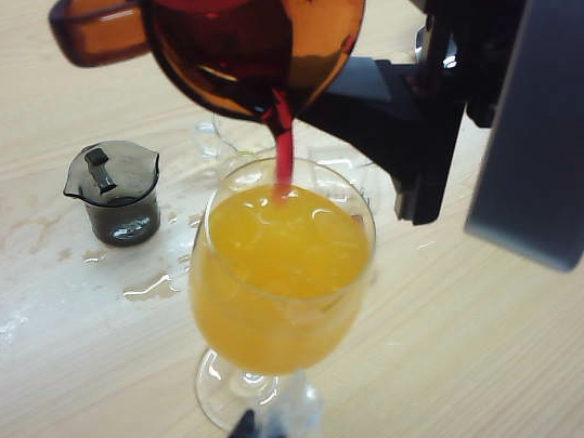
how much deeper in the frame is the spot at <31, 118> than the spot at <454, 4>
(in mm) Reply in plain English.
297 mm behind.

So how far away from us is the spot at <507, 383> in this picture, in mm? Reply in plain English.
371 mm or so.

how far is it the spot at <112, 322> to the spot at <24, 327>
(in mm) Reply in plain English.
My estimate is 56 mm.

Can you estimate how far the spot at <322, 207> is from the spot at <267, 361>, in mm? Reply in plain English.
Around 65 mm, point to point.

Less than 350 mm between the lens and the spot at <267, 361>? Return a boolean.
true

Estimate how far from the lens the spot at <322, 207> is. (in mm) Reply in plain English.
It's about 196 mm away.

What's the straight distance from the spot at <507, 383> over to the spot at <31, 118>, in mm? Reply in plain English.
Around 454 mm.

